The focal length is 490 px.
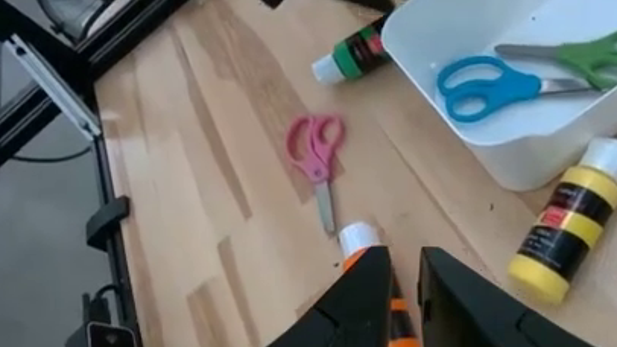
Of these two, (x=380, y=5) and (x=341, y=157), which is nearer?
(x=380, y=5)

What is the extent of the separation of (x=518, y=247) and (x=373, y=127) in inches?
6.30

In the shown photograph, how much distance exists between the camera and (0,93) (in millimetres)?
2928

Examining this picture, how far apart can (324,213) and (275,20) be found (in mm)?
263

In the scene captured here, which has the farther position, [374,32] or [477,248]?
[374,32]

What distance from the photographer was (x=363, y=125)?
1.364ft

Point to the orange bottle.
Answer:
(359, 244)

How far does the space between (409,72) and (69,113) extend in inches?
18.66

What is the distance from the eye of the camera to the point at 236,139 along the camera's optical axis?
49.6 centimetres

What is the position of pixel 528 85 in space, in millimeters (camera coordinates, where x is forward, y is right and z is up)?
(332, 154, 61)

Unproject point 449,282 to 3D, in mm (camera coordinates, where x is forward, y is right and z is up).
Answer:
(82, 24, -18)

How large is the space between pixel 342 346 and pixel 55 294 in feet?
7.189

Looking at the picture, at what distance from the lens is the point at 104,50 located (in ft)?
2.307

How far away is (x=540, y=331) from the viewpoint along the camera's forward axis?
64mm

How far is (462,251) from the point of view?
0.319 m

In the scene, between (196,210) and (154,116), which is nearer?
(196,210)

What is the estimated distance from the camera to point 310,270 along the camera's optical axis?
37.8 centimetres

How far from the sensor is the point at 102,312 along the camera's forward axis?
0.442 m
